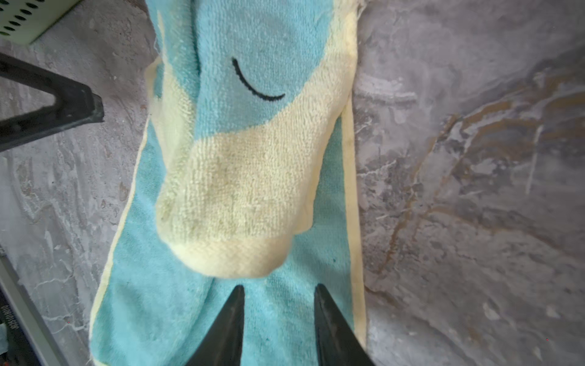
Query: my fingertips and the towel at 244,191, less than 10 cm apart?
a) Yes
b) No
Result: a)
